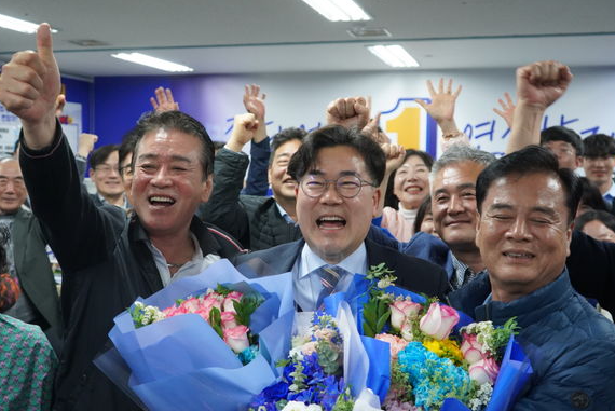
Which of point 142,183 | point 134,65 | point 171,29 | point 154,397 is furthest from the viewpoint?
point 134,65

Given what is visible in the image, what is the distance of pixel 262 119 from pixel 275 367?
2.58 meters

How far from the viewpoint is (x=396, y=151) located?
3.10 metres

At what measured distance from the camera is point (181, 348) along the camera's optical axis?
125 centimetres

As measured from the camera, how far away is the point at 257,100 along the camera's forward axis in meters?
3.61

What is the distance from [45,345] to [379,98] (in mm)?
7697

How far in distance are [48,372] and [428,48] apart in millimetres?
6254

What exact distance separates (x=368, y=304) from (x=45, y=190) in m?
0.78

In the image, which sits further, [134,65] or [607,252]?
[134,65]

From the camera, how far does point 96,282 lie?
1642 mm

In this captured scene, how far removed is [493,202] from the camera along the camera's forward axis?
4.96ft

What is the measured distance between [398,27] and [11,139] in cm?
565

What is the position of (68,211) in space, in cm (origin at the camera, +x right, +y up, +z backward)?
(-57, -2, -154)

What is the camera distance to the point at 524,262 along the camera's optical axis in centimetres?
144

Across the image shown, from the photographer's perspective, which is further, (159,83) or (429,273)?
(159,83)

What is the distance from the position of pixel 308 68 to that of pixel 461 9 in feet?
12.2

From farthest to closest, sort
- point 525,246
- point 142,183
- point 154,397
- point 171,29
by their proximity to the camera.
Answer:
1. point 171,29
2. point 142,183
3. point 525,246
4. point 154,397

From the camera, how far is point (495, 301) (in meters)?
1.46

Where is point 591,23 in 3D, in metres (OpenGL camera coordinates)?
(2.57, 1.65, -5.89)

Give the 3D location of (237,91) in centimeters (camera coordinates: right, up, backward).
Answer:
(-103, 169, -956)

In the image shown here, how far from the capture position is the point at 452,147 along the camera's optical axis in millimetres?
2364

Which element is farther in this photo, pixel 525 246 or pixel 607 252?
pixel 607 252

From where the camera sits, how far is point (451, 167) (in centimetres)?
225
